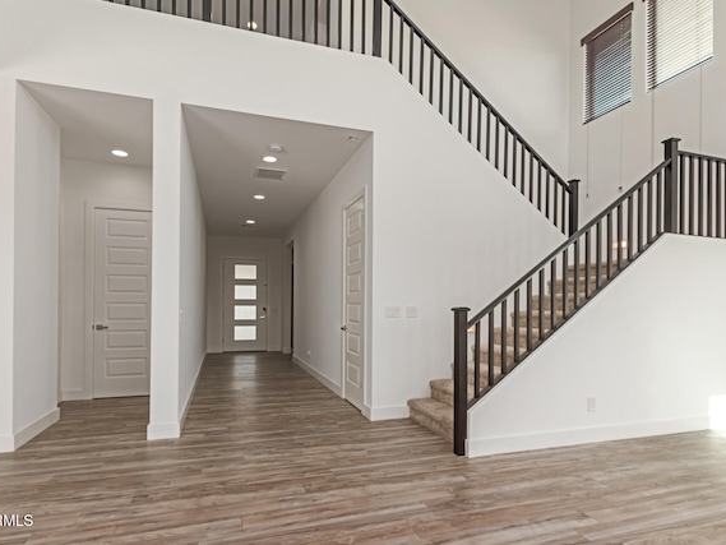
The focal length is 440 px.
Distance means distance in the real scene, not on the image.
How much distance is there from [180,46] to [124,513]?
3606 mm

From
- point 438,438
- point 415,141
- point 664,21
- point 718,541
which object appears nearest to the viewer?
point 718,541

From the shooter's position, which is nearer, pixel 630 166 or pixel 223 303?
pixel 630 166

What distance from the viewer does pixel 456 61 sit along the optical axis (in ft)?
21.5

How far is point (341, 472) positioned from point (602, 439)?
235cm

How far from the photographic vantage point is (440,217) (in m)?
4.63

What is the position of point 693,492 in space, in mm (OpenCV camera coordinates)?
(2099, 1396, 2834)

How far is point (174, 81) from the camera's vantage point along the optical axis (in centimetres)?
374

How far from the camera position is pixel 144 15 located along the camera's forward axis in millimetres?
3669

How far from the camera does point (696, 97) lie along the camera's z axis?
5.25m

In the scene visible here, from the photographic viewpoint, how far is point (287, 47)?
4.08 m

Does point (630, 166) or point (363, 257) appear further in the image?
point (630, 166)

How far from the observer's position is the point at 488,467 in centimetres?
315

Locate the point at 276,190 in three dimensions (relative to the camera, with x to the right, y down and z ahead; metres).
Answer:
(-1.29, -1.21, 6.43)

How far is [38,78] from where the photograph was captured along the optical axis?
339 centimetres

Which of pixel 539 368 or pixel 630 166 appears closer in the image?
pixel 539 368

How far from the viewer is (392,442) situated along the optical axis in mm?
3647

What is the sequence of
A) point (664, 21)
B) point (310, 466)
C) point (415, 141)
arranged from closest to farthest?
1. point (310, 466)
2. point (415, 141)
3. point (664, 21)

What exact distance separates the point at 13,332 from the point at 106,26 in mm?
2591

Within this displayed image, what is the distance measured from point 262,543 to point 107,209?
4.54m

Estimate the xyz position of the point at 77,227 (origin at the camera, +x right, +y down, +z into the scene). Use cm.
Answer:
(-338, -53, 505)

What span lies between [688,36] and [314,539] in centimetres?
673

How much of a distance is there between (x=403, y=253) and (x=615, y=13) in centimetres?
498
